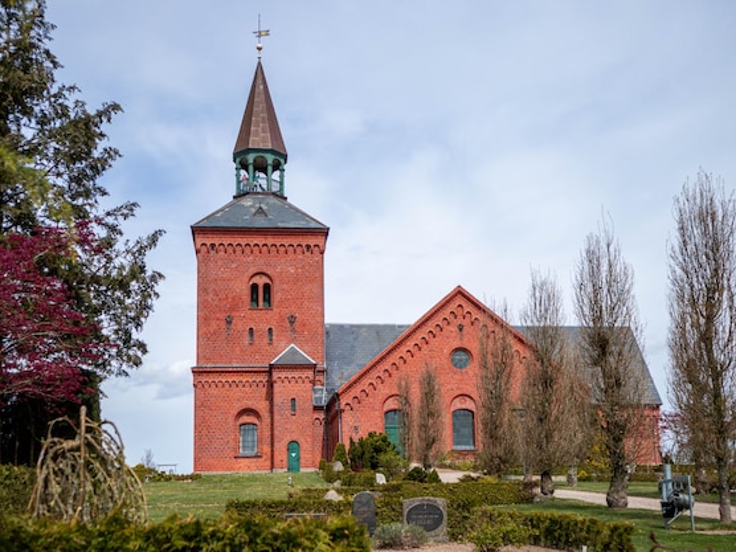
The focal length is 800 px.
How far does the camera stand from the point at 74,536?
8436mm

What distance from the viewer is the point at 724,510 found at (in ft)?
62.0

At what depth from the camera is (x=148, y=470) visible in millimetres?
35782

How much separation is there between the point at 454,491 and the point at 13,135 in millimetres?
16911

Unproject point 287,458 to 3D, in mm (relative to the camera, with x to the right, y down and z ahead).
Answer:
(-3867, 8828, 38655)

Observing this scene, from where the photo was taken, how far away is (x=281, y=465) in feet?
126

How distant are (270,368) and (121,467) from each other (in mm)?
30815

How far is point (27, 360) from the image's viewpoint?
68.9 feet

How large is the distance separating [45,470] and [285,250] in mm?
33728

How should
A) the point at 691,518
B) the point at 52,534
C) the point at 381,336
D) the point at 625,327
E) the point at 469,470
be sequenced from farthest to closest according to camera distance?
1. the point at 381,336
2. the point at 469,470
3. the point at 625,327
4. the point at 691,518
5. the point at 52,534

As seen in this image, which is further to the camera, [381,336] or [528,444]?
[381,336]

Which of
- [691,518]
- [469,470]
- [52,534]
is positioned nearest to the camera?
[52,534]

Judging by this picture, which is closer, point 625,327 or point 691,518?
point 691,518

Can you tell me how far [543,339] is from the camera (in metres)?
27.9

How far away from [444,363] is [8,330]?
78.2ft

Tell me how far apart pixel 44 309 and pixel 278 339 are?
20.4 metres

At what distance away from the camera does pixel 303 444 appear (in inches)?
1537

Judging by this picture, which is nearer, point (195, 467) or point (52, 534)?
point (52, 534)

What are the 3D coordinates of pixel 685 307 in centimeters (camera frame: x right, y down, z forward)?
(837, 84, 2089)

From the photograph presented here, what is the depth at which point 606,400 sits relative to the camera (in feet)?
77.3

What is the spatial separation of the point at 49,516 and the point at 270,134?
35387 mm

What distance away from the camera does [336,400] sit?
38.7 m

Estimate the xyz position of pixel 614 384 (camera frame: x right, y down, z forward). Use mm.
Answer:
(7314, 3216, 23488)
